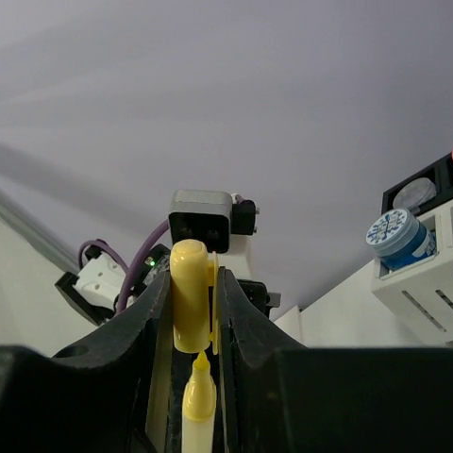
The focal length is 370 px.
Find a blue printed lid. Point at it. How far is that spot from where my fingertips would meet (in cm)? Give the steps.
Where the fingertips would meet: at (197, 277), depth ~ 14.9 cm
Blue printed lid: at (394, 230), depth ~ 43.1 cm
Forward = object depth - fingertip depth = 43.1 - 14.9 = 28.2 cm
Right of the fingertips ~ 21.8 cm
Down from the fingertips ~ -1.8 cm
Straight-line distance = sqrt(forward**2 + right**2 + down**2) = sqrt(28.2**2 + 21.8**2 + (-1.8)**2) = 35.7 cm
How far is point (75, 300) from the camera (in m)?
0.518
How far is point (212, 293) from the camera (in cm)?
13.6
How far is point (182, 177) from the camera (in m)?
0.749
